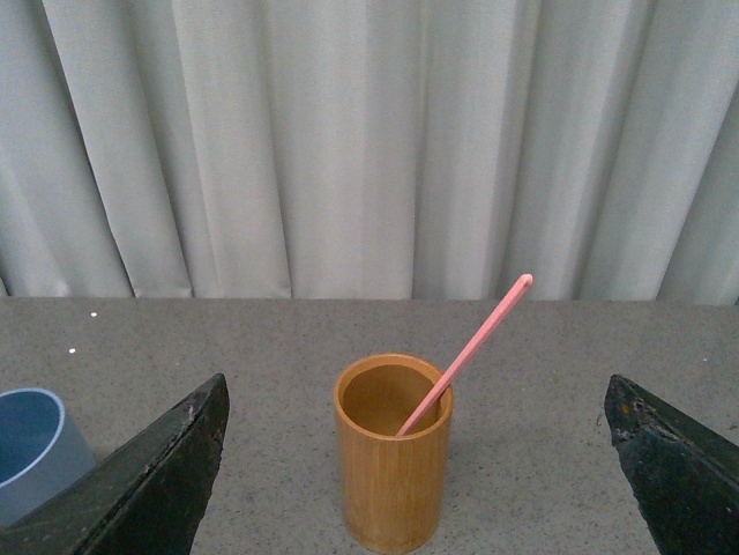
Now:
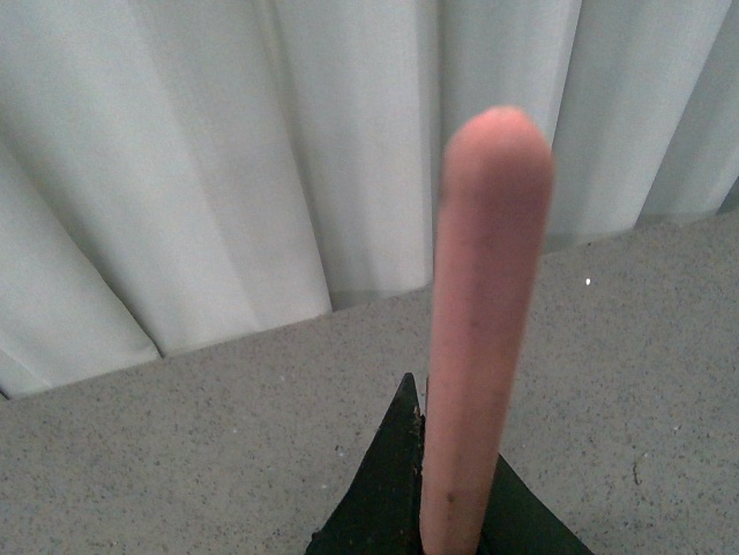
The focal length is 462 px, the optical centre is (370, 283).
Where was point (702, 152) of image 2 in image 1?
[713, 256]
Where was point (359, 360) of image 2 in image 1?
[423, 325]
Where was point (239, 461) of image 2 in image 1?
[331, 355]
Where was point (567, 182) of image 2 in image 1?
[602, 256]
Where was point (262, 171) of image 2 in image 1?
[397, 184]
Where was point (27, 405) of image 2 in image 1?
[207, 301]
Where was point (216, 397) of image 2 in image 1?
[324, 322]
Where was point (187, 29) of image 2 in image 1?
[384, 98]
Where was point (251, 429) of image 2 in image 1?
[342, 342]
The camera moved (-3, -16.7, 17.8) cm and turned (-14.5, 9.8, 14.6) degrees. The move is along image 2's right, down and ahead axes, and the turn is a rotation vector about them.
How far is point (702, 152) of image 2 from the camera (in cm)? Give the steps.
Same point in image 1: (713, 256)
Lens distortion: small
Corrected for the turn = (713, 256) rotated by (14.5, -9.8, -14.6) degrees = (591, 70)
Parallax in x = 591 − 702 = -111 px
Pixels from centre = 591 − 370 = 221 px
Depth = (focal length × move right − pixels from centre × move ahead) / parallax = (462 × (-3) − 221 × 17.8) / (-111) = (-1386 − 3933.8) / (-111) = -5319.8 / (-111) = 47.9 cm
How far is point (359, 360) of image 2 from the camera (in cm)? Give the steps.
Same point in image 1: (423, 325)
Lens distortion: small
Corrected for the turn = (423, 325) rotated by (14.5, -9.8, -14.6) degrees = (338, 204)
Parallax in y = 204 − 360 = -156 px
Pixels from centre = 204 − 283 = -79 px
Depth = (focal length × move down − pixels from centre × move ahead) / parallax = (462 × (-16.7) − (-79) × 17.8) / (-156) = (-7715.4 − (-1406.2)) / (-156) = -6309.2 / (-156) = 40.4 cm
